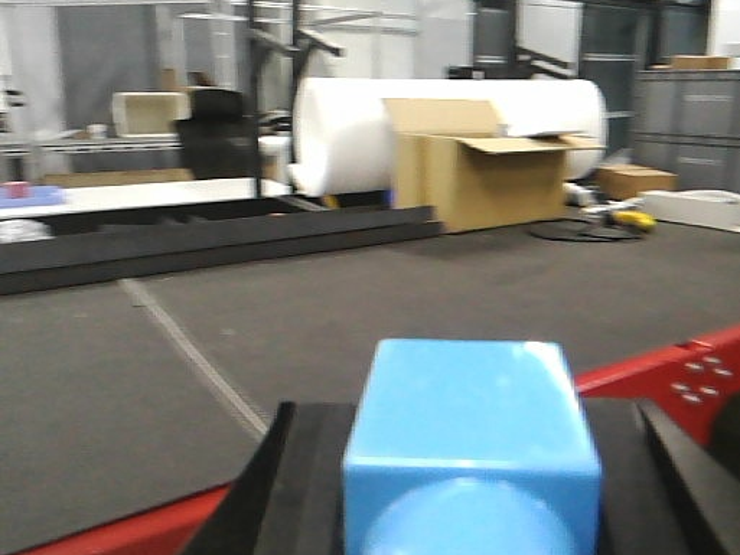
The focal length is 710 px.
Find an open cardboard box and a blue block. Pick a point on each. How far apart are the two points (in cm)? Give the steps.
Open cardboard box: at (476, 175), depth ≈ 179.4 cm
Blue block: at (469, 398), depth ≈ 9.6 cm
Difference in the image plane ≈ 23.4 cm
Depth difference = 179.4 - 9.6 = 169.8 cm
Straight-line distance = √(difference in the image plane² + depth difference²) = √(23.4² + 169.8²) = 171.4 cm
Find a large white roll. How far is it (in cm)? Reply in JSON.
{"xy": [344, 131], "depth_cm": 197.1}
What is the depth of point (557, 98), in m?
2.291
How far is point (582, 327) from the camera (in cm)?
116.6
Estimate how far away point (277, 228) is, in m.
1.564
